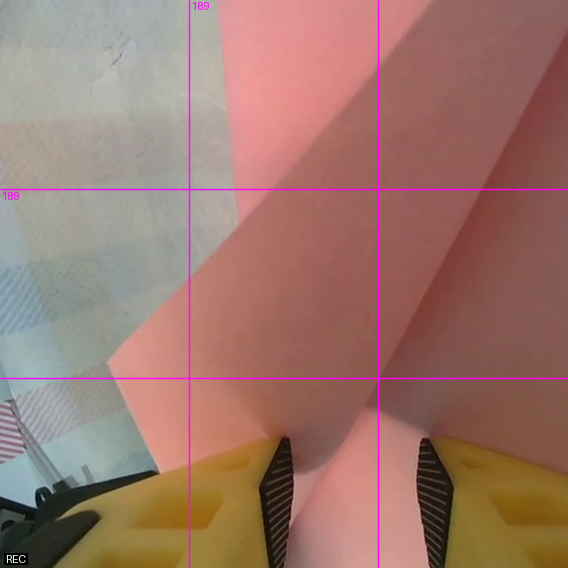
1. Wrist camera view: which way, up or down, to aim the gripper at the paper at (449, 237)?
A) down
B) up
B
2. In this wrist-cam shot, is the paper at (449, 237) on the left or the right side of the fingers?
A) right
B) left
A
